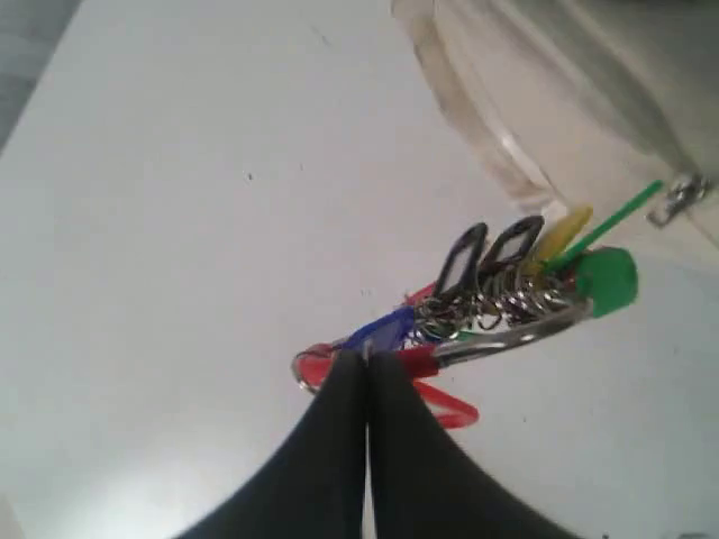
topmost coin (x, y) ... Topmost coin not visible.
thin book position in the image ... Not in the image.
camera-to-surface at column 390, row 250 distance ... 16.2 inches.
